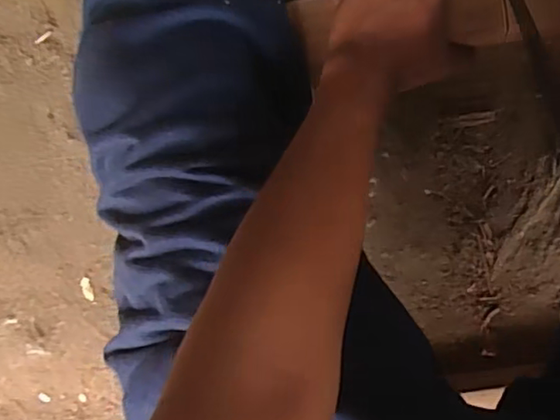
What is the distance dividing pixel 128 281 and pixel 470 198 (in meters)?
0.352

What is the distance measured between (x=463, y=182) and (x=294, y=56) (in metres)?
0.246

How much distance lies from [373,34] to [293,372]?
0.865 feet

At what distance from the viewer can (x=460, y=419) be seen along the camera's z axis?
0.381 metres

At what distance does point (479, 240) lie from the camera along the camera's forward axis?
1.851 ft

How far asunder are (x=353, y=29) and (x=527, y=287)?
1.060 feet

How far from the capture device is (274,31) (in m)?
0.407

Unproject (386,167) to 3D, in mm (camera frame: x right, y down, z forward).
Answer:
(114, -45, 583)

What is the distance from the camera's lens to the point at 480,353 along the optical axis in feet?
1.862

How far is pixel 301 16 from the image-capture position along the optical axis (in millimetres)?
442

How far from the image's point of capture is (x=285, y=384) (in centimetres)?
22.0

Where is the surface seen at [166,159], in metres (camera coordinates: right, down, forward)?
(-0.064, -0.031, 0.353)

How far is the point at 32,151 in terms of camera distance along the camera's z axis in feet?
2.155

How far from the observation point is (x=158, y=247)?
354mm

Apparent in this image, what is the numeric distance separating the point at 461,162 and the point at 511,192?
0.194 ft

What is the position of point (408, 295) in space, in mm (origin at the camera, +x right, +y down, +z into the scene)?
(137, 87, 585)

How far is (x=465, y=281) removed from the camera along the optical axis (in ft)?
1.873
